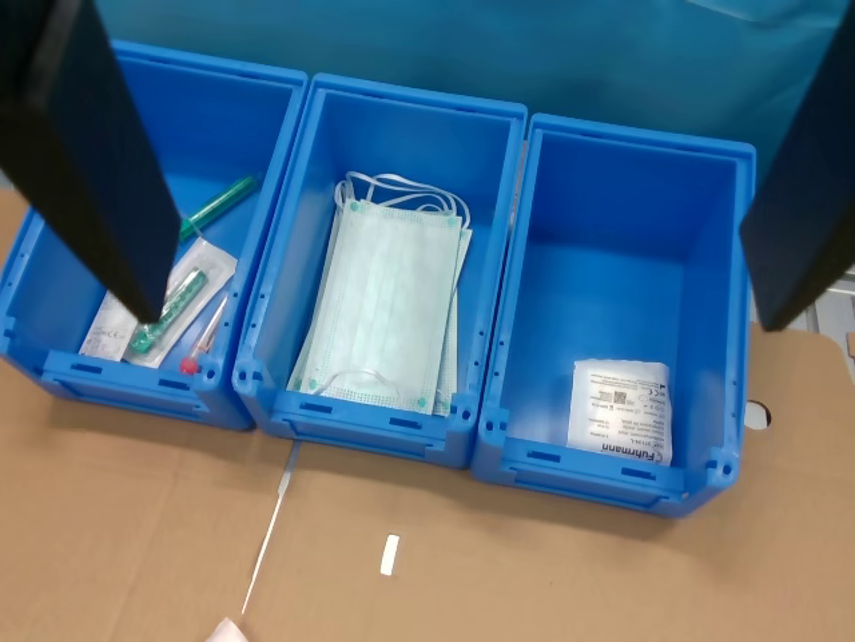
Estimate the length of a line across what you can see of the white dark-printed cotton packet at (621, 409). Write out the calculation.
Real span ≈ 6.9 cm
Opposite edges: (571, 404), (671, 414)
Apparent span = √((671 − 571)² + (414 − 404)²) = 100 px
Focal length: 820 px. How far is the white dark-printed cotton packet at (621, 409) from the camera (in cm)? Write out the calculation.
Depth = focal length × real span / apparent span = 820 × 6.9 / 100 = 56.6 cm
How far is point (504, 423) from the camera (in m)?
0.484
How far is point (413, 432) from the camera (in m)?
0.535
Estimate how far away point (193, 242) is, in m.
0.656
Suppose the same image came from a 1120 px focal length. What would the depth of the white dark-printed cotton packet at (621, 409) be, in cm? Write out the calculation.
Depth = focal length × real span / apparent span = 1120 × 6.9 / 100 = 77.3 cm
